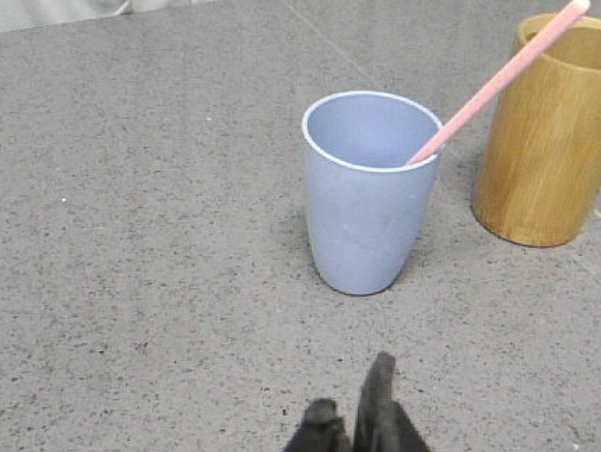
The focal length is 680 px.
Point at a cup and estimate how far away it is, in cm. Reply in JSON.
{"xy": [366, 200], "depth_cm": 36.0}
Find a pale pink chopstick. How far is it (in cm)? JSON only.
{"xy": [568, 18], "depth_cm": 28.2}
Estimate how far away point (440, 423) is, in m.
0.370
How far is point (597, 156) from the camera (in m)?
0.429
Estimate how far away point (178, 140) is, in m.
0.530
